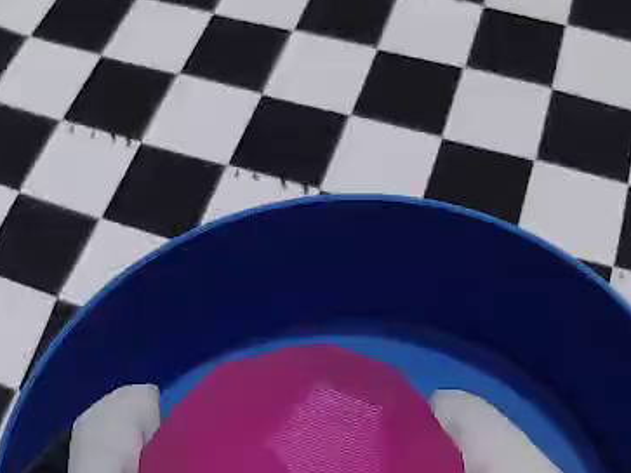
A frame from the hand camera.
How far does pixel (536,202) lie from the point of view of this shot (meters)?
~0.189 meters.
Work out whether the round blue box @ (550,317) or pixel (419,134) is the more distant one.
Pixel (419,134).
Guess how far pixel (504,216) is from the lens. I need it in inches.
~7.4 inches.
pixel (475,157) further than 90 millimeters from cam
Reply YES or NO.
YES.
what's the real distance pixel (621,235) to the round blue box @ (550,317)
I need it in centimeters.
~4.7 centimeters.
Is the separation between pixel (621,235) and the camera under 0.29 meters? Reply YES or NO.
YES.
